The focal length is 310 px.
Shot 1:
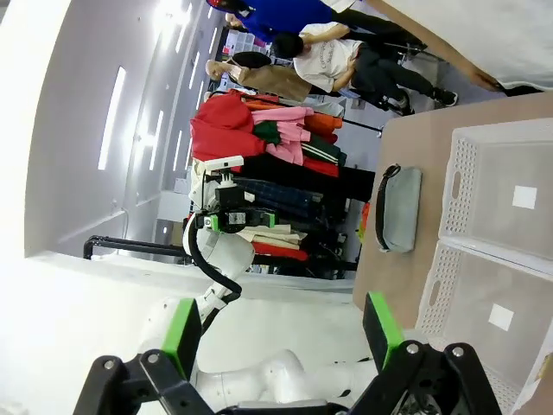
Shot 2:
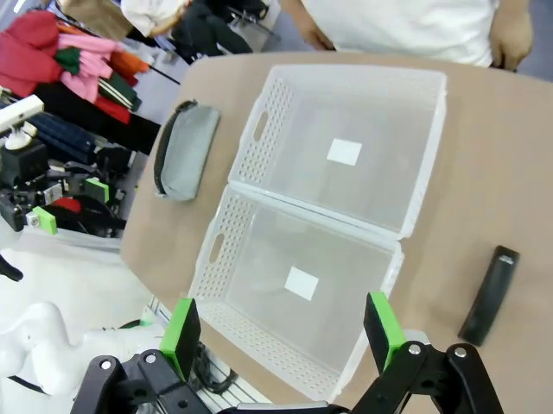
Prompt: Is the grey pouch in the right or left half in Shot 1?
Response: right

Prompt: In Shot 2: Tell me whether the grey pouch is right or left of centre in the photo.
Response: left

